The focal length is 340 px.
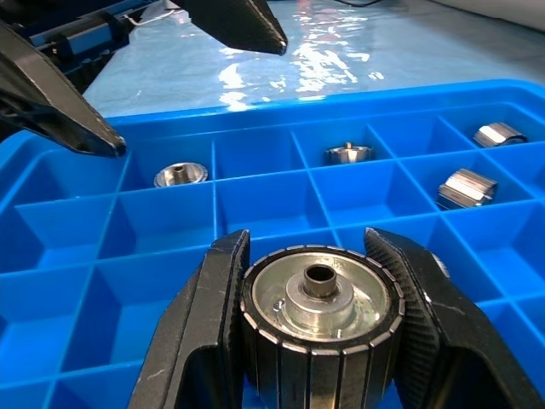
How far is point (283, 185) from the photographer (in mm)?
192

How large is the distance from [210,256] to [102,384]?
0.233ft

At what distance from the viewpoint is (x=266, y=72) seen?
0.440 meters

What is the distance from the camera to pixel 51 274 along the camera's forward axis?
0.473 feet

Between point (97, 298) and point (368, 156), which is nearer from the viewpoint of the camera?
point (97, 298)

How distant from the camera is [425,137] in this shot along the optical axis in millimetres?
239

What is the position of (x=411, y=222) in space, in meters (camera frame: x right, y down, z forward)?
(0.068, 0.008, 0.160)

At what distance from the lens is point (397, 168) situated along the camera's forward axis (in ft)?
0.640

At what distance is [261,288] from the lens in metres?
0.074

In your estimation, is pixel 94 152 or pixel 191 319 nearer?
pixel 191 319

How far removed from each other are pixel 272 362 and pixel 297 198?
13.8 cm

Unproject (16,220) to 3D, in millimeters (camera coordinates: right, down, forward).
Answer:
(-134, 8, 175)

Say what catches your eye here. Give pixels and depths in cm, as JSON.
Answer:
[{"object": "metal roller", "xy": [319, 305], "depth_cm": 6.6}]

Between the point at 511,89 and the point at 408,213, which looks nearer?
the point at 408,213

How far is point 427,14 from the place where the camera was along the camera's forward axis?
0.666m

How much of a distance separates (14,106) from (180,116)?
0.124 meters

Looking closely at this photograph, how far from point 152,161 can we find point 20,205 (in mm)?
78

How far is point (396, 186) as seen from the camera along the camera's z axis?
7.77 inches
